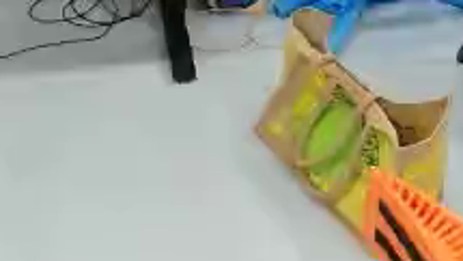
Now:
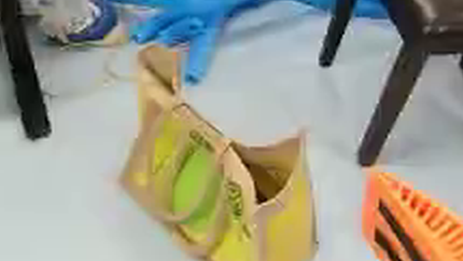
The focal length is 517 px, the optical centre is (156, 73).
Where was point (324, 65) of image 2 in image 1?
[462, 62]
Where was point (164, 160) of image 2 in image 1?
[303, 111]
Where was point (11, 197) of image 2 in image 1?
[157, 126]
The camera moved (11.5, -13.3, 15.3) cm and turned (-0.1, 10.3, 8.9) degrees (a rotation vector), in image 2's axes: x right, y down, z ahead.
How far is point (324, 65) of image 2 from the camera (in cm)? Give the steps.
Match in image 1: (462, 62)
Lens distortion: small
Corrected for the turn = (462, 62) rotated by (0.1, -10.3, -8.9) degrees = (343, 26)
Parallax in y = 26 − 65 = -39 px
Pixels from centre = 26 − 73 = -47 px
Depth = (focal length × move down − pixels from centre × move ahead) ÷ parallax = (517 × (-13.3) − (-47) × 15.3) ÷ (-39) = (-6876.1 − (-719.1)) ÷ (-39) = -6157 ÷ (-39) = 157.9 cm
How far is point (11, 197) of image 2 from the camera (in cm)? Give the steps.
Match in image 1: (157, 126)
Lens distortion: small
Corrected for the turn = (157, 126) rotated by (0.1, -10.3, -8.9) degrees = (72, 132)
Parallax in y = 132 − 197 = -65 px
Pixels from centre = 132 − 73 = 59 px
Depth = (focal length × move down − pixels from centre × move ahead) ÷ parallax = (517 × (-13.3) − 59 × 15.3) ÷ (-65) = (-6876.1 − 902.7) ÷ (-65) = -7778.8 ÷ (-65) = 119.7 cm
